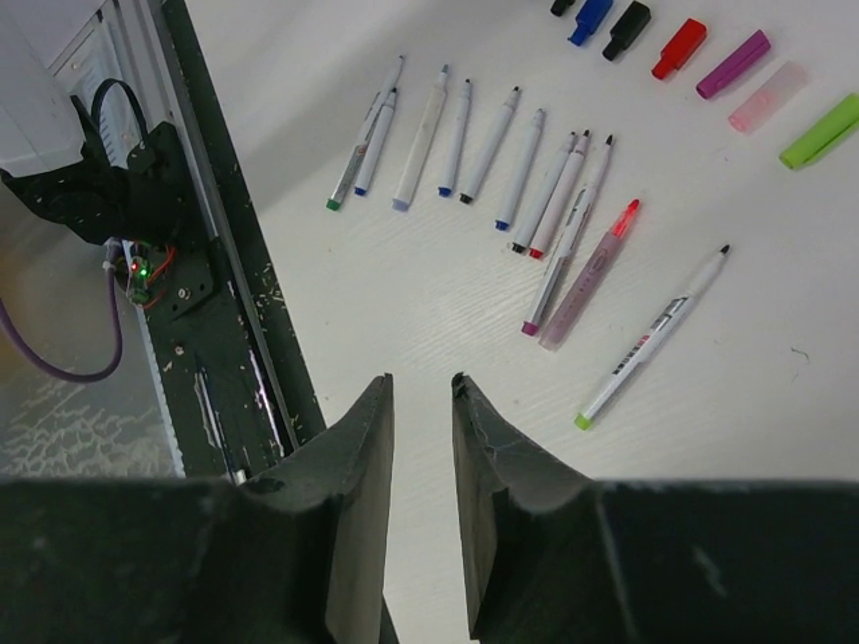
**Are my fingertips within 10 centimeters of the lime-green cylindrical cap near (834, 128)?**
No

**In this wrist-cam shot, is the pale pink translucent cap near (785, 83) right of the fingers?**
Yes

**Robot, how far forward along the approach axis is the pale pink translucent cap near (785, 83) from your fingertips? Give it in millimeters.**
That'd be 202 millimeters.

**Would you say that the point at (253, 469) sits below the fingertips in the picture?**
Yes.

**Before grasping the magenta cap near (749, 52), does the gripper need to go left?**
No

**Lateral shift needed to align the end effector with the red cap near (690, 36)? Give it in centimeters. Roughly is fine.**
Approximately 16 centimeters to the right.

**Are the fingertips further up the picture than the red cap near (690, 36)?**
No.

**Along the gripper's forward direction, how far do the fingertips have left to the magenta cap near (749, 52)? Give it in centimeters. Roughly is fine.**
Around 22 centimeters forward.

